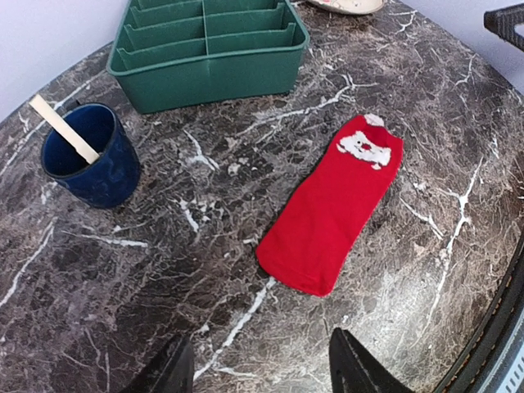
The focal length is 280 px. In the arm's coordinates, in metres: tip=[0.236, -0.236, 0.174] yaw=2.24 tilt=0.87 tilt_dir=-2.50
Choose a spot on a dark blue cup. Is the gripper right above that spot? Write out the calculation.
Dark blue cup: at (104, 183)
Where the gripper would land: (255, 333)
Offset right in the picture: about -0.142 m
Offset up in the picture: about 0.127 m
Picture right, in the arm's axes = (cos(yaw), sin(yaw)) = (cos(2.24), sin(2.24)) = (-0.620, 0.784)
Picture up, in the arm's axes = (-sin(yaw), cos(yaw)) = (-0.784, -0.620)
Move = offset right * picture right + offset up * picture up = -0.142 * (-0.620, 0.784) + 0.127 * (-0.784, -0.620) = (-0.012, -0.190) m
Goal = tip + move = (0.236, -0.236) + (-0.012, -0.190) = (0.224, -0.426) m
Distance to move = sqrt((-0.012)^2 + (-0.190)^2) = 0.190 m
Lined up (within 0.02 m)? 0.190 >= 0.02, so no
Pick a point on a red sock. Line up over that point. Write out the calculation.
Red sock: at (303, 251)
Where the gripper would land: (255, 333)
Offset right in the picture: about 0.047 m
Offset up in the picture: about 0.075 m
Picture right, in the arm's axes = (cos(yaw), sin(yaw)) = (cos(2.24), sin(2.24)) = (-0.620, 0.784)
Picture up, in the arm's axes = (-sin(yaw), cos(yaw)) = (-0.784, -0.620)
Move = offset right * picture right + offset up * picture up = 0.047 * (-0.620, 0.784) + 0.075 * (-0.784, -0.620) = (-0.088, -0.010) m
Goal = tip + move = (0.236, -0.236) + (-0.088, -0.010) = (0.148, -0.246) m
Distance to move = sqrt((-0.088)^2 + (-0.010)^2) = 0.089 m
Lined up before the move (within 0.02 m)? 0.089 >= 0.02, so no
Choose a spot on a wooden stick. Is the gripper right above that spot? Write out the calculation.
Wooden stick: at (38, 104)
Where the gripper would land: (255, 333)
Offset right in the picture: about -0.216 m
Offset up in the picture: about 0.188 m
Picture right, in the arm's axes = (cos(yaw), sin(yaw)) = (cos(2.24), sin(2.24)) = (-0.620, 0.784)
Picture up, in the arm's axes = (-sin(yaw), cos(yaw)) = (-0.784, -0.620)
Move = offset right * picture right + offset up * picture up = -0.216 * (-0.620, 0.784) + 0.188 * (-0.784, -0.620) = (-0.013, -0.286) m
Goal = tip + move = (0.236, -0.236) + (-0.013, -0.286) = (0.223, -0.522) m
Distance to move = sqrt((-0.013)^2 + (-0.286)^2) = 0.286 m
Lined up (within 0.02 m)? 0.286 >= 0.02, so no
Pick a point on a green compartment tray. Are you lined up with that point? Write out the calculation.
Green compartment tray: at (182, 53)
Where the gripper would land: (255, 333)
Offset right in the picture: about -0.087 m
Offset up in the picture: about 0.308 m
Picture right, in the arm's axes = (cos(yaw), sin(yaw)) = (cos(2.24), sin(2.24)) = (-0.620, 0.784)
Picture up, in the arm's axes = (-sin(yaw), cos(yaw)) = (-0.784, -0.620)
Move = offset right * picture right + offset up * picture up = -0.087 * (-0.620, 0.784) + 0.308 * (-0.784, -0.620) = (-0.188, -0.259) m
Goal = tip + move = (0.236, -0.236) + (-0.188, -0.259) = (0.048, -0.495) m
Distance to move = sqrt((-0.188)^2 + (-0.259)^2) = 0.320 m
Lined up (within 0.02 m)? 0.320 >= 0.02, so no
